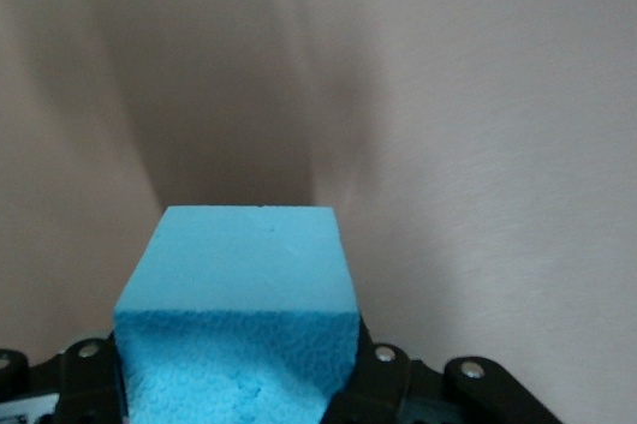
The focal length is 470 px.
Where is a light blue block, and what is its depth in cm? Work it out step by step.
Location: (238, 316)
Edges: (114, 318), (358, 318)
Size in pixels = 358 − 114 = 244 px
Physical size ≈ 5.8 cm
Depth = focal length × physical size ÷ size in pixels = 470 × 5.8 ÷ 244 = 11.2 cm
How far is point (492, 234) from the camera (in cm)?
18.7
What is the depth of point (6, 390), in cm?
10.1
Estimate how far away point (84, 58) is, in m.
0.195
